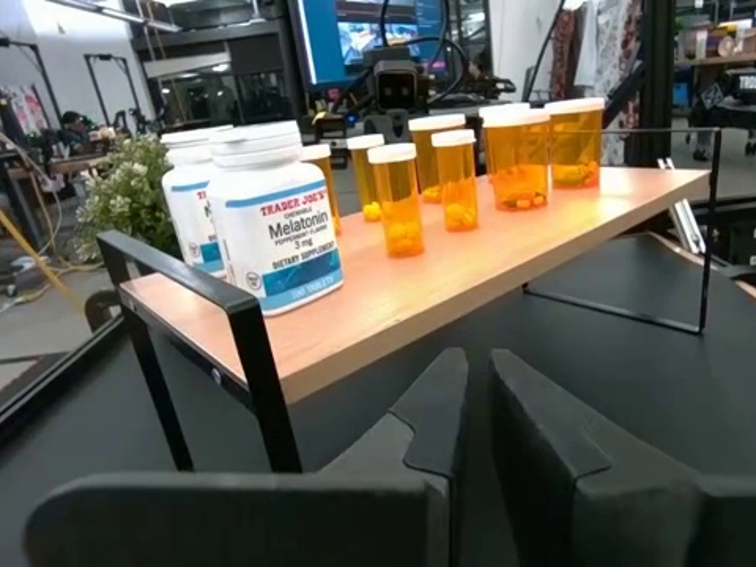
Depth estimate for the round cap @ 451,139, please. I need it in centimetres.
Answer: Looks like 31.1 cm.
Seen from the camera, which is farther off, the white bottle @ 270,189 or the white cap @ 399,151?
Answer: The white cap, it's more distant.
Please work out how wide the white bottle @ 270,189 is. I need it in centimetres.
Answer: Looks like 5.2 cm.
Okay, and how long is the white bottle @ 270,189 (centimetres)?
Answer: 8.3 cm.
